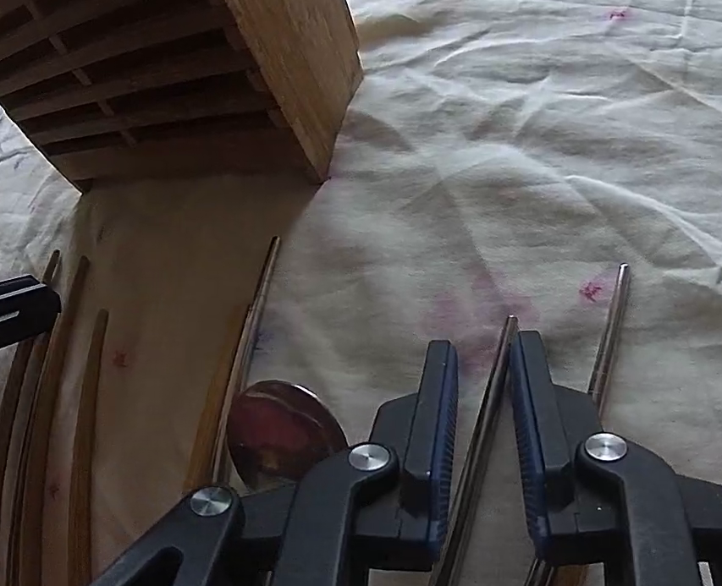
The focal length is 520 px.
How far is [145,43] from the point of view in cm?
13.2

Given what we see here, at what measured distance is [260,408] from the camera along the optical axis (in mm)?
122

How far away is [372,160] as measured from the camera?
0.557 ft

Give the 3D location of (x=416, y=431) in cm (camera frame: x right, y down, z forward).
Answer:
(0.9, 2.4, 8.9)

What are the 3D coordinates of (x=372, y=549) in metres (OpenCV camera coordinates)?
(0.000, 0.037, 0.070)

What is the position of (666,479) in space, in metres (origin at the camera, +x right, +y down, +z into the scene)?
(0.043, 0.029, 0.064)

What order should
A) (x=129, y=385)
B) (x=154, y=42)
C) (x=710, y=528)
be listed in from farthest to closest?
(x=129, y=385)
(x=154, y=42)
(x=710, y=528)

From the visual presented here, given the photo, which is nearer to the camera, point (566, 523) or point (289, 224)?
point (566, 523)

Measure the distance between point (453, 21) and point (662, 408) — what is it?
6.72 inches

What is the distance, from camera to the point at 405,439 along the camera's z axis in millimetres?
89

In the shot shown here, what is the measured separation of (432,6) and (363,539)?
211mm

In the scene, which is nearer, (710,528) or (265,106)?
(710,528)

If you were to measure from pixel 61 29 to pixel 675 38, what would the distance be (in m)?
0.22

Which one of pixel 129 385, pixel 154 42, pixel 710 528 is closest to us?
pixel 710 528

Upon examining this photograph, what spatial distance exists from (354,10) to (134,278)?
15.3 centimetres

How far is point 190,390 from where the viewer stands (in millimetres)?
152

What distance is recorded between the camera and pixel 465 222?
0.480 feet

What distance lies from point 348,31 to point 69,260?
0.15m

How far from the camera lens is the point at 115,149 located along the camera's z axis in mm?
188

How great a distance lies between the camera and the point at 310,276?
156 mm

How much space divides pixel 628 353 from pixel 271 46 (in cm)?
12.6

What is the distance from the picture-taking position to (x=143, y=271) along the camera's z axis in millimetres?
182

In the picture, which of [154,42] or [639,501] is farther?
[154,42]
